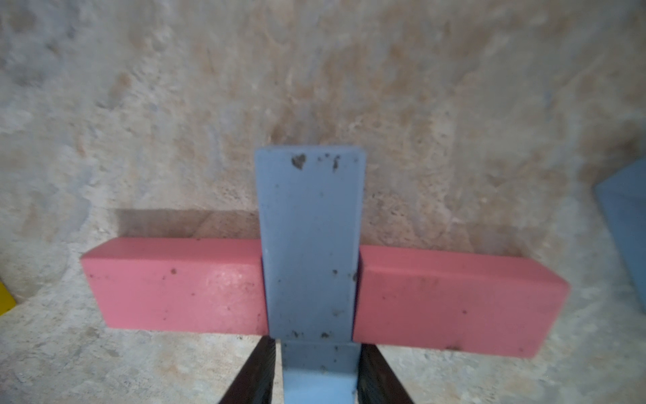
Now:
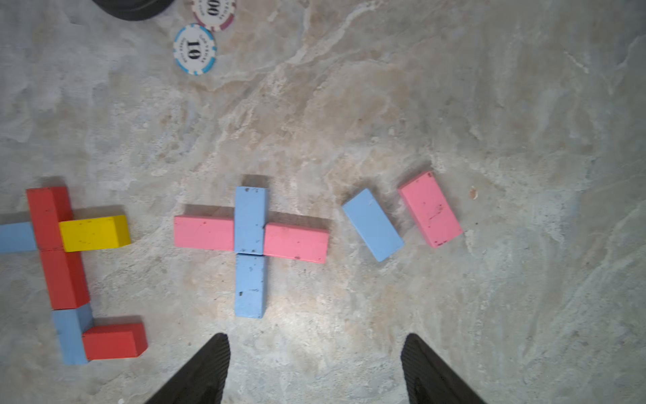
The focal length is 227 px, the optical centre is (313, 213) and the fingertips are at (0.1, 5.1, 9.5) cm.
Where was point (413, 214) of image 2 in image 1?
out of view
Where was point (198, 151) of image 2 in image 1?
[106, 31]
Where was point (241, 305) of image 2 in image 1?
out of view
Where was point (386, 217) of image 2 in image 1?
out of view
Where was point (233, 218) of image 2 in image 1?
[257, 246]
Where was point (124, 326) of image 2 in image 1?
out of view
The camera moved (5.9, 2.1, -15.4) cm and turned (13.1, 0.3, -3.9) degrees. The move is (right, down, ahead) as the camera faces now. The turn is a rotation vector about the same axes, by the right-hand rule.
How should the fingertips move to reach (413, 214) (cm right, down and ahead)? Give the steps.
Same point in image 1: out of view, so can't triangulate
Depth by eye ≈ 20.8 cm
Right of the camera = (x - centre x) · depth / focal length = (413 - 313) · 20.8 / 227 = 9.2 cm
Down from the camera = (y - centre y) · depth / focal length = (214 - 213) · 20.8 / 227 = 0.1 cm
Offset = (right, down, depth) - fingertips = (9.2, 0.1, 20.8) - (0.1, 5.1, 9.5) = (9.1, -5.0, 11.3) cm
Would closing now pinch that exact spot? no
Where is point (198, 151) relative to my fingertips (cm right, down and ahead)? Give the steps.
Same point in image 1: (106, 31)
Lens distortion: small
Corrected for the turn = (106, 31) rotated by (-13.1, -0.3, 3.9) degrees = (143, 92)
Disparity in y = 92 - 151 = -59 px
Pixels from centre = 92 - 213 = -121 px
Depth = (focal length · move down - pixels from centre · move ahead) / disparity = (227 · 2.1 - (-121) · (-15.4)) / (-59) = (476.7 - 1863.4) / (-59) = -1386.7 / (-59) = 23.5 cm
Right of the camera ≈ -12.0 cm
Down from the camera ≈ -5.9 cm
Offset = (right, down, depth) - fingertips = (-12.0, -5.9, 23.5) - (0.1, 5.1, 9.5) = (-12.1, -11.0, 14.0) cm
Would closing now pinch that exact spot? no
